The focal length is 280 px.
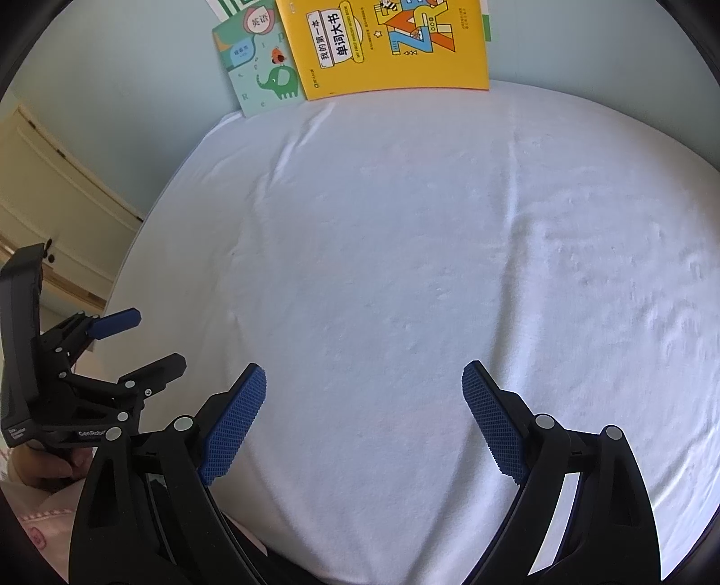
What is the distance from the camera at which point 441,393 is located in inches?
7.56

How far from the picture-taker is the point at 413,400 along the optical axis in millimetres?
196

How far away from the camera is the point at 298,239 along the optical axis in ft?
0.95

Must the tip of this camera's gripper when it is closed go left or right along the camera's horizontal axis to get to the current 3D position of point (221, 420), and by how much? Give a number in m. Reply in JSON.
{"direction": "left", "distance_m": 0.046}

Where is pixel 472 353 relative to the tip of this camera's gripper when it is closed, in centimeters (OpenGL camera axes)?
(8.2, -0.8, -6.7)

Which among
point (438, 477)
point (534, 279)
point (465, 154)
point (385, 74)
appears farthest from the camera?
point (385, 74)

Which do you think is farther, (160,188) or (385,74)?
(160,188)

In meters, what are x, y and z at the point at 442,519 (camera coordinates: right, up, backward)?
(0.059, -0.170, -0.152)

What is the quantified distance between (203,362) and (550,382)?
1.105 feet

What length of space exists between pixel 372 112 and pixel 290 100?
0.22m

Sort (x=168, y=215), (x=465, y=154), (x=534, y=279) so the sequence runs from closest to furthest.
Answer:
(x=534, y=279), (x=465, y=154), (x=168, y=215)

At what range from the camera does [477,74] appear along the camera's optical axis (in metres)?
0.29

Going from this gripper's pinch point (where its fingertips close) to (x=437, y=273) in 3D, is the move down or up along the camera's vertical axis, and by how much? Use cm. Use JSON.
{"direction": "up", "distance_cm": 5.4}

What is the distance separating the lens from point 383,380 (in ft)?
0.68

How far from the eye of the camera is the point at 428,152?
0.28 m

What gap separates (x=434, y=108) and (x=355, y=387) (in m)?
0.37

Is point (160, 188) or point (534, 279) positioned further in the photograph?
point (160, 188)

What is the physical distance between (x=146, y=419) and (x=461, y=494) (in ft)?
1.29

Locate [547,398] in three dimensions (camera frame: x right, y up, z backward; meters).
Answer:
(0.139, -0.079, -0.165)

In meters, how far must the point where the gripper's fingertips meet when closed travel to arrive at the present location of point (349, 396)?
0.09

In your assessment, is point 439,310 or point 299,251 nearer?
point 439,310

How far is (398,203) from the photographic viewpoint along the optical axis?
0.876 ft

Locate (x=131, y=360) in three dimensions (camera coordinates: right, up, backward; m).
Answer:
(-0.375, -0.105, -0.321)

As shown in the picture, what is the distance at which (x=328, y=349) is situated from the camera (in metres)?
0.23

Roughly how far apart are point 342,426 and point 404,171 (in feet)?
0.86

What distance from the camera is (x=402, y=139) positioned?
30.5cm

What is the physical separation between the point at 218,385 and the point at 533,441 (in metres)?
0.28
